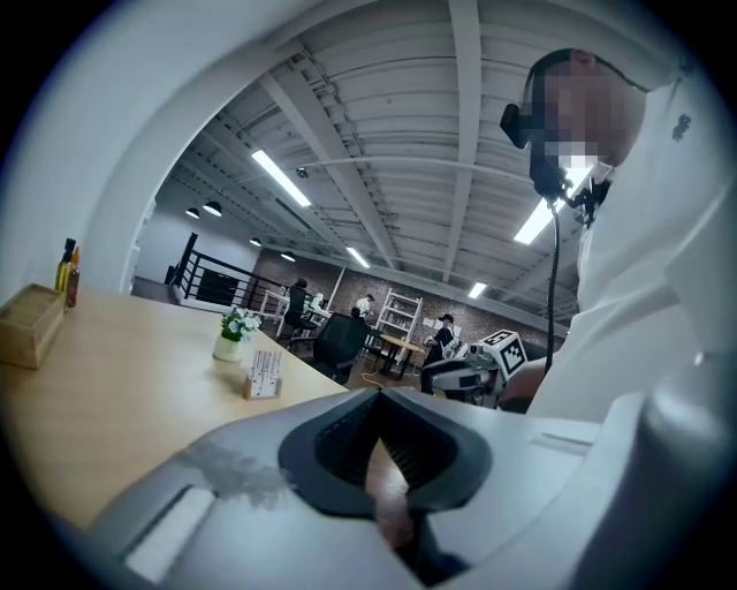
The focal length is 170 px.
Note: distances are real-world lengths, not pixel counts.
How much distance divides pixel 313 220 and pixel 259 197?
1609 millimetres

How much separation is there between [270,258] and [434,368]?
5.410m

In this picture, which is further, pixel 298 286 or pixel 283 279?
pixel 283 279

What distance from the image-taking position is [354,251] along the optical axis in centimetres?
452.4

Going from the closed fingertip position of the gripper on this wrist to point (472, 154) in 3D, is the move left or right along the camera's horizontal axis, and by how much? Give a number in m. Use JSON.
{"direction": "right", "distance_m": 0.912}

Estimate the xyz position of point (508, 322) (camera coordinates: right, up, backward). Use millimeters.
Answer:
(3870, -667, -4248)

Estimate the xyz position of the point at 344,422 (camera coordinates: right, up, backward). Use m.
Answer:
(-0.013, -0.059, -0.072)

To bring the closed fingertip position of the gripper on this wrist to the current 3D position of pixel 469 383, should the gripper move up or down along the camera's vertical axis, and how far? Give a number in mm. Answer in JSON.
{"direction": "down", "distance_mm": 97}

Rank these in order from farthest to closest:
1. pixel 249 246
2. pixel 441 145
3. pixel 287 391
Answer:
1. pixel 249 246
2. pixel 441 145
3. pixel 287 391

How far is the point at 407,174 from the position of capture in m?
2.139

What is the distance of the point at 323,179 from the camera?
2650 mm

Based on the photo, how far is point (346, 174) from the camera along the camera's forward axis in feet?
6.986

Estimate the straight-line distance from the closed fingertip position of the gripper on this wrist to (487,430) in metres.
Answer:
0.069

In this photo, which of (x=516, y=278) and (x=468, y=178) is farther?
(x=516, y=278)

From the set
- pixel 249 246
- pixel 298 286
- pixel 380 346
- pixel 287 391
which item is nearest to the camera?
pixel 287 391

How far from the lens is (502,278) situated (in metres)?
3.642

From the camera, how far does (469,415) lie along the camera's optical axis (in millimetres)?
65

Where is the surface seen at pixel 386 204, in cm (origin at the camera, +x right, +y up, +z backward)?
(24.0, 171.4, -293.6)

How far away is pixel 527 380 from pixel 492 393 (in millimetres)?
87

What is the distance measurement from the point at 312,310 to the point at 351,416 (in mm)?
3906

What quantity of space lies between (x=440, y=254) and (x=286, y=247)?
4293mm

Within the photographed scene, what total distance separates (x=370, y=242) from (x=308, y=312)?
95.18 inches

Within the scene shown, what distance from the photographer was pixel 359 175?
238.9 cm

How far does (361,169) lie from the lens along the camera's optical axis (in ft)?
7.595

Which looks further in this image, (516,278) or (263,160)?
(516,278)

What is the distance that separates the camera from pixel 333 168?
1956 mm

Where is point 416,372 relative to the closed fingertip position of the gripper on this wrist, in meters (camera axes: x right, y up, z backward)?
(1.095, -1.842, -4.090)
